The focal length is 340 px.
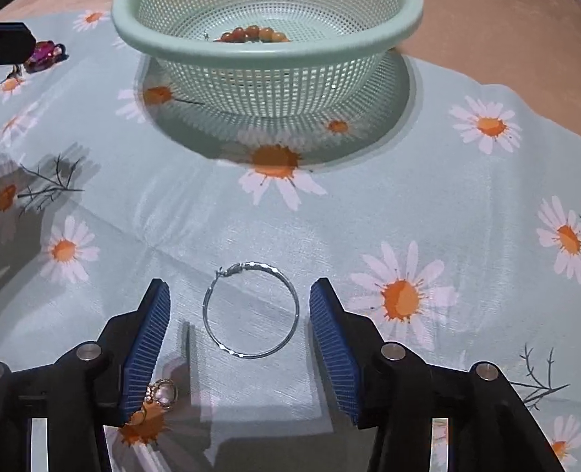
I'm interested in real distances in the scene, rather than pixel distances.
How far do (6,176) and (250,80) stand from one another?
18.7cm

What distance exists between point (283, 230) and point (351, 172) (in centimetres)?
5.4

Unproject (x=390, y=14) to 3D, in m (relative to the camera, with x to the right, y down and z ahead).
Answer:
(0.079, -0.153, 0.196)

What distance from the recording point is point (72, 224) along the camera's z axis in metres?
0.165

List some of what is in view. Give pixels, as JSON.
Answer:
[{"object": "silver hoop", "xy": [251, 311]}]

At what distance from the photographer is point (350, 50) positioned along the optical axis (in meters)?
0.136

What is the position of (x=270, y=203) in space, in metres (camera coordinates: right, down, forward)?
(-0.010, -0.017, 0.176)

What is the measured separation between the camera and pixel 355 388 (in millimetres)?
77

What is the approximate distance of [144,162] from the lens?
185 millimetres

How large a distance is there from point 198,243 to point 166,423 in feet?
0.293

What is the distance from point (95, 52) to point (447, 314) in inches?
13.23

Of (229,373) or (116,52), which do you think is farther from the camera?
(116,52)

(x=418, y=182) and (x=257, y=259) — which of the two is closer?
(x=257, y=259)

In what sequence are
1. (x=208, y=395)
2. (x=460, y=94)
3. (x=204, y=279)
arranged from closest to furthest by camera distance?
(x=208, y=395) → (x=204, y=279) → (x=460, y=94)

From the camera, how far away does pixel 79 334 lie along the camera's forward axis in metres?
0.138

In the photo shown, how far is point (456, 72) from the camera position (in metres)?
0.233

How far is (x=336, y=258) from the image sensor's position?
16.3cm

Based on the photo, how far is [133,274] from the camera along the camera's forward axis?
0.511 feet
